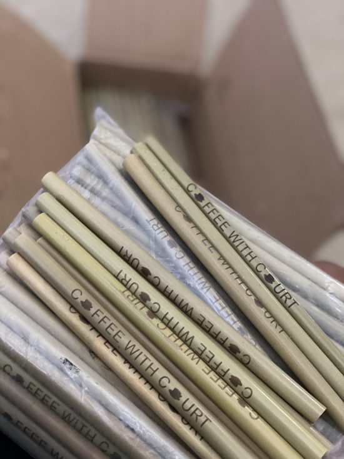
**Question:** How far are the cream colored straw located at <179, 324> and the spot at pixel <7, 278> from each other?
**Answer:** about 9.5 cm

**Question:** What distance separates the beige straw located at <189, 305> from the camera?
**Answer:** about 34.7 cm

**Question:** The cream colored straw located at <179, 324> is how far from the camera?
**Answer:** about 34.0 cm

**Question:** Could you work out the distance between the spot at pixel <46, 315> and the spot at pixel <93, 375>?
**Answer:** about 4.1 cm

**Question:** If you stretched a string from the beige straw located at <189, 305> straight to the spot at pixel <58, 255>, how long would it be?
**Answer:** about 7.5 cm

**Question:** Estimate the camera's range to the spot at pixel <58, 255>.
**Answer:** about 35.1 cm

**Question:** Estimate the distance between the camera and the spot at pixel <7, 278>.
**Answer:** about 34.9 cm

